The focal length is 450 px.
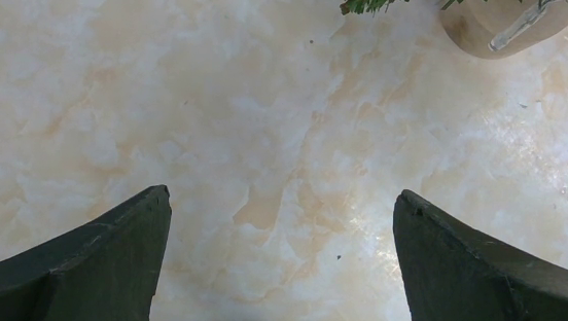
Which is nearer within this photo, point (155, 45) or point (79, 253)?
point (79, 253)

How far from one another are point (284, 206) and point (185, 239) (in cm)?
7.8

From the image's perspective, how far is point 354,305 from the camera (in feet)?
1.07

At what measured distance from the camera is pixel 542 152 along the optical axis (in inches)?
12.60

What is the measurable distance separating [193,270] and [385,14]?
23.5 cm

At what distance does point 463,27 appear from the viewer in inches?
11.65

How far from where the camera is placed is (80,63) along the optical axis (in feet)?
1.09

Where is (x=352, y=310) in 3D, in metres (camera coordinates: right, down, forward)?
(0.049, 0.108, 0.327)

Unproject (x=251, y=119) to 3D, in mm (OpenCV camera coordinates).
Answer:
(-24, -30, 328)

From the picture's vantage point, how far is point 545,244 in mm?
321

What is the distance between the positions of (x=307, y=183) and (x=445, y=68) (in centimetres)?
13.1

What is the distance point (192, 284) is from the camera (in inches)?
13.06

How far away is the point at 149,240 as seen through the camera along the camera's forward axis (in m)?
0.13

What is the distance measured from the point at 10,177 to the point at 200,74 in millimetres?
166

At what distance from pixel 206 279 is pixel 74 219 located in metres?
0.11

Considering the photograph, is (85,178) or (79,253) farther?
(85,178)

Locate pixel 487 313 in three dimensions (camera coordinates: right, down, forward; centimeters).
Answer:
(3.7, 2.8, 8.2)

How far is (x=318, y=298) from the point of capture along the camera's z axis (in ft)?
1.08

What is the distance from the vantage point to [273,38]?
327 mm

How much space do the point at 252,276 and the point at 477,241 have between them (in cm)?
24.9
